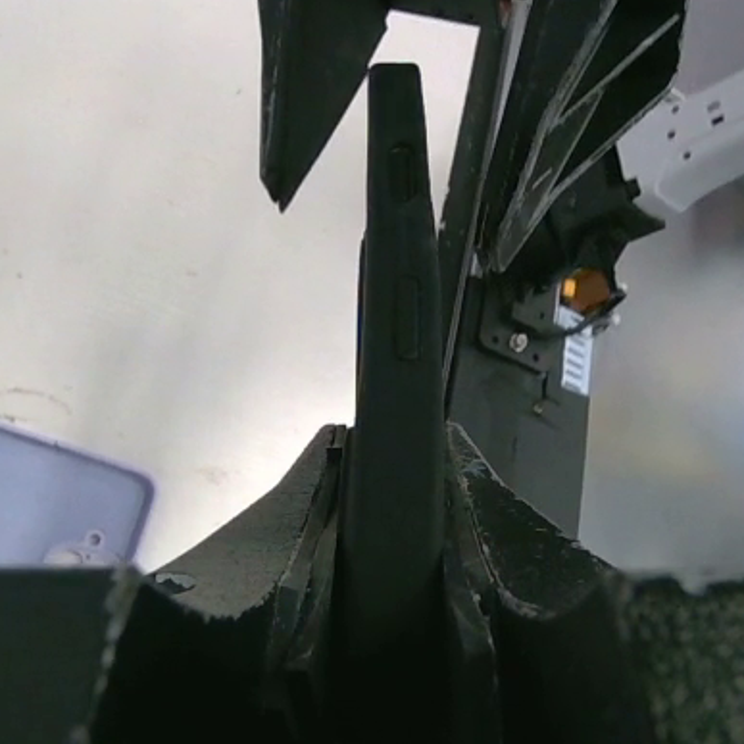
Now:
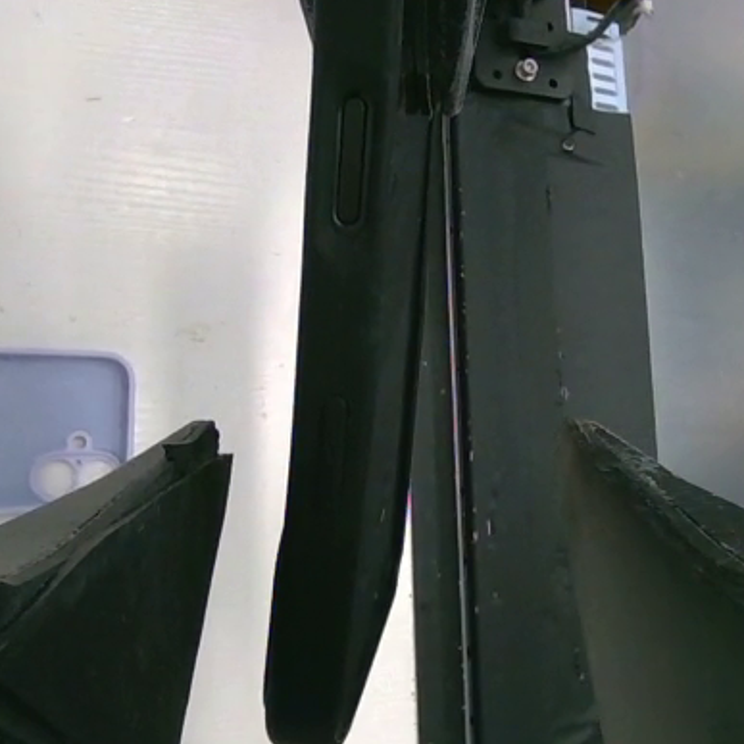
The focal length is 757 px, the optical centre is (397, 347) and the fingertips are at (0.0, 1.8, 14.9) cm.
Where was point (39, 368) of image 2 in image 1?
[83, 468]
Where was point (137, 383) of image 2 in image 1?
[156, 503]
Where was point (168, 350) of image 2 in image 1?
[187, 483]
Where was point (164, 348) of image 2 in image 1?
[185, 480]
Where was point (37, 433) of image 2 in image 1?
[63, 522]
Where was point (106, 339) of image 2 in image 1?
[142, 459]
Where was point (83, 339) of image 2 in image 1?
[125, 454]
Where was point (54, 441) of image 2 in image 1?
[74, 533]
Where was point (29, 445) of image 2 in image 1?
[53, 531]
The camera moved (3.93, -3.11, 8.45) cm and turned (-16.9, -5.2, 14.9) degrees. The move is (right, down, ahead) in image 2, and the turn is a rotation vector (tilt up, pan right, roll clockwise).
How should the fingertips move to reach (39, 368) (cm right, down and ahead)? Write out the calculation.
Match in image 1: (83, 468)
Lens distortion: small
Without the rotation = (83, 468) rotated by (16.9, 5.2, -14.9) degrees = (176, 310)
Shift in x = 176 - 39 = 137 px
Pixels from centre = 176 - 397 = -221 px
Depth = (focal length * move right - pixels from centre * move ahead) / shift = (757 * 3.93 - (-221) * 8.45) / 137 = (2975.01 - (-1867.45)) / 137 = 4842.46 / 137 = 35.3 cm
Right of the camera ≈ -16.9 cm
Down from the camera ≈ 1.0 cm
Offset = (right, down, depth) - fingertips = (-16.9, 1.0, 35.3) - (0.0, 1.8, 14.9) = (-16.9, -0.8, 20.4) cm
Between the fingers? no
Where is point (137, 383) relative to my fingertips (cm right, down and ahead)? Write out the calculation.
Match in image 1: (156, 503)
Lens distortion: small
Without the rotation = (156, 503) rotated by (16.9, 5.2, -14.9) degrees = (252, 324)
Shift in x = 252 - 137 = 115 px
Pixels from centre = 252 - 397 = -145 px
Depth = (focal length * move right - pixels from centre * move ahead) / shift = (757 * 3.93 - (-145) * 8.45) / 115 = (2975.01 - (-1225.25)) / 115 = 4200.26 / 115 = 36.5 cm
Right of the camera = (x - centre x) * depth / focal length = (137 - 397) * 36.5 / 757 = -12.5 cm
Down from the camera = (y - centre y) * depth / focal length = (383 - 347) * 36.5 / 757 = 1.7 cm
Offset = (right, down, depth) - fingertips = (-12.5, 1.7, 36.5) - (0.0, 1.8, 14.9) = (-12.5, -0.1, 21.6) cm
Between the fingers? no
